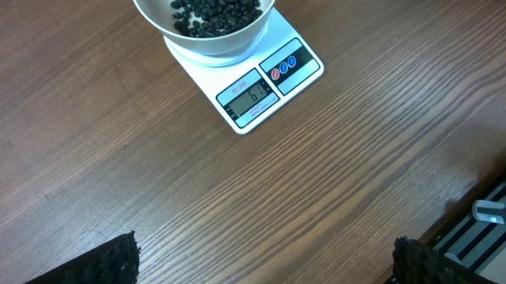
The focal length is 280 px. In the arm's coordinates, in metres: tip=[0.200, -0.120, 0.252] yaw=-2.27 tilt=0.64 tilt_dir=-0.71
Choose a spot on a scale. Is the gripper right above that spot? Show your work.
Scale: pixel (255, 94)
Where the gripper would land: (270, 216)
Error right in the image ≈ -0.020 m
Error up in the image ≈ 0.158 m
Image right, in the arm's axes = (cos(yaw), sin(yaw)) = (cos(-2.27), sin(-2.27)) = (-0.644, -0.765)
Image up, in the arm's axes = (-sin(yaw), cos(yaw)) = (0.765, -0.644)
Move = error right · image right + error up · image up = -0.020 · (-0.644, -0.765) + 0.158 · (0.765, -0.644) = (0.134, -0.086) m
Goal = tip + move = (0.200, -0.120) + (0.134, -0.086) = (0.334, -0.206) m
Length of the move = √(0.134² + (-0.086)²) = 0.159 m
Lined up (within 0.02 m)? 0.159 ≥ 0.02, so no
